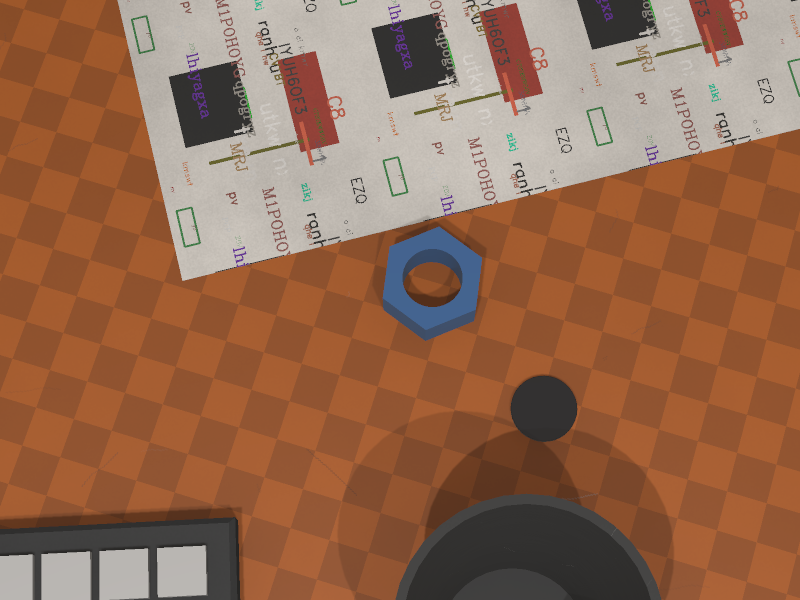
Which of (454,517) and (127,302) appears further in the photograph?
(127,302)

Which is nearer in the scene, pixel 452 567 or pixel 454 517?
pixel 454 517

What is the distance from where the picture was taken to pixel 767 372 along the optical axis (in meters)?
0.587

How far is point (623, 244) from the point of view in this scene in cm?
59.8

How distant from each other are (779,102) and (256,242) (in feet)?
0.641

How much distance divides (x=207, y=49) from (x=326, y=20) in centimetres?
4.5

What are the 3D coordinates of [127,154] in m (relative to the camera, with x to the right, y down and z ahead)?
(-0.098, -0.052, 0.607)

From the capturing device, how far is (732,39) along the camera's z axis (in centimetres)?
61.7

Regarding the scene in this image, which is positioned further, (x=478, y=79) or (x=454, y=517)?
(x=478, y=79)

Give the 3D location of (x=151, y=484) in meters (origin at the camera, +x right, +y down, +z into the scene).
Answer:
(-0.085, 0.063, 0.578)

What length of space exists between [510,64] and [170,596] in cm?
22.5

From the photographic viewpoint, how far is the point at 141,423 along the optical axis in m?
0.583

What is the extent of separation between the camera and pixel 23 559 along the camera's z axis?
55.5 centimetres

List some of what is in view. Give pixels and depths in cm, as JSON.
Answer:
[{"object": "nut", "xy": [437, 252], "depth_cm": 58.4}]

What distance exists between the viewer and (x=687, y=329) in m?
0.590

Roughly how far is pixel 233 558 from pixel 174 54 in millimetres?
187

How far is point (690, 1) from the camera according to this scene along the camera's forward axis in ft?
2.037

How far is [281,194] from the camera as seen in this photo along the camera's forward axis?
1.979ft
